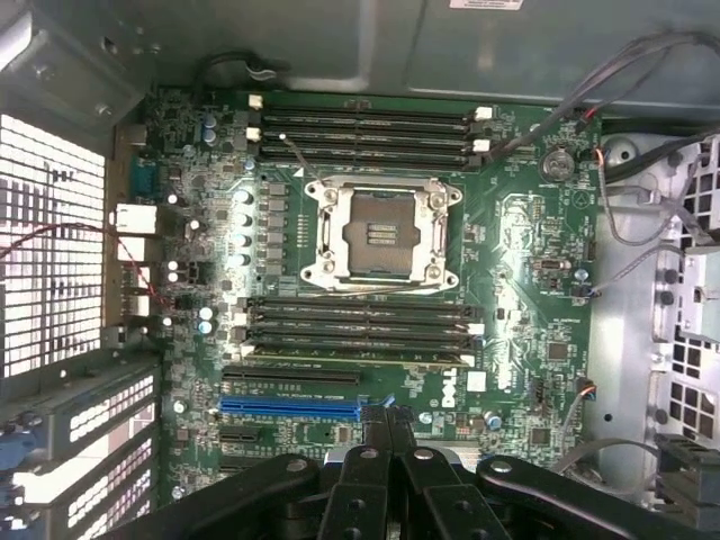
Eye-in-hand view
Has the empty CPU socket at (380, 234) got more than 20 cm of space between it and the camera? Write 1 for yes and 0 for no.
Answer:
1
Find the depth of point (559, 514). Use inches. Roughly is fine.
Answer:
About 3 in from the camera.
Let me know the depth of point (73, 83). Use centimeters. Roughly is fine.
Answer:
20 cm.
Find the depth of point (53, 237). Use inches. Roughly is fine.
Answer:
It's roughly 8 in from the lens.
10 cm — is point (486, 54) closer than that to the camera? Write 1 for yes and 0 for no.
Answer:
0
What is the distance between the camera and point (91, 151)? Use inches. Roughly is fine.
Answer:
It's about 10 in away.
